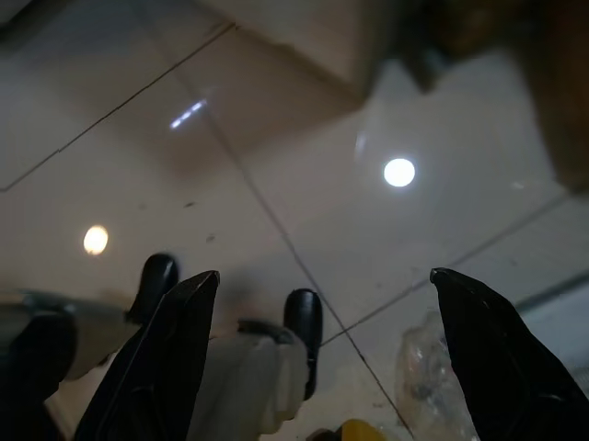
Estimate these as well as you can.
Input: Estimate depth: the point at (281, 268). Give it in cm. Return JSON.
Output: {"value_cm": 64.4}
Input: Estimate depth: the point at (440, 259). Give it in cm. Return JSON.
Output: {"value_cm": 60.5}
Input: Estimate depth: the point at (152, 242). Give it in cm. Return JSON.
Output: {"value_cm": 66.8}
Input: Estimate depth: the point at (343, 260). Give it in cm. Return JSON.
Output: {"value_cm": 63.0}
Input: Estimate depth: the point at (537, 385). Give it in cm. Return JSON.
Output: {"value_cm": 6.8}
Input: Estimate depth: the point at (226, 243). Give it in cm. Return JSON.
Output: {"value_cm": 65.5}
